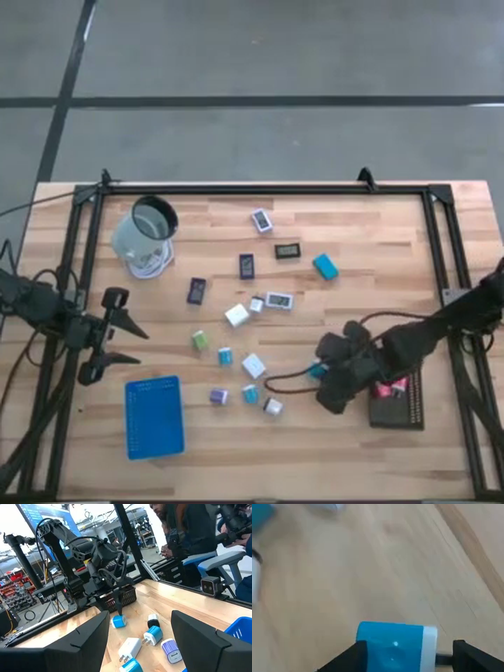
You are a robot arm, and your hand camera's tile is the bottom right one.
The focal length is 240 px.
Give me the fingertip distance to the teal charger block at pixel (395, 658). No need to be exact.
Approx. 1cm.

